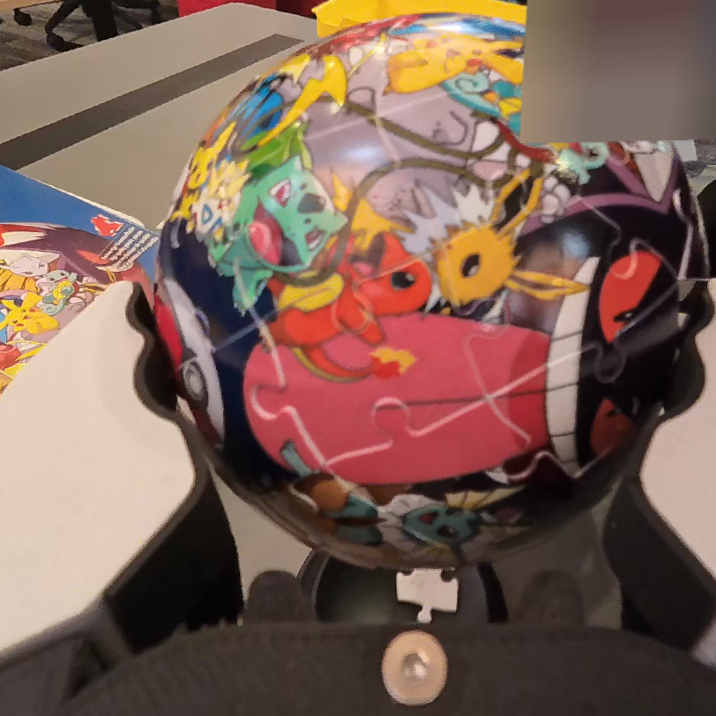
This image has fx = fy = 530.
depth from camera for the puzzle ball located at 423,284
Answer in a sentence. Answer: The camera's distance to the puzzle ball located at 423,284 comes out to 7.8 centimeters.
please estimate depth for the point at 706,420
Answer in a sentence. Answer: From where the picture was taken, the point at 706,420 is about 7.5 centimeters away.
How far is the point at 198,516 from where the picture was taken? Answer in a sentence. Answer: Seen from the camera, the point at 198,516 lies at a depth of 7.4 centimeters.
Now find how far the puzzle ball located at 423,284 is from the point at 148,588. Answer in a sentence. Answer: The distance of the point at 148,588 from the puzzle ball located at 423,284 is about 5.2 centimeters.
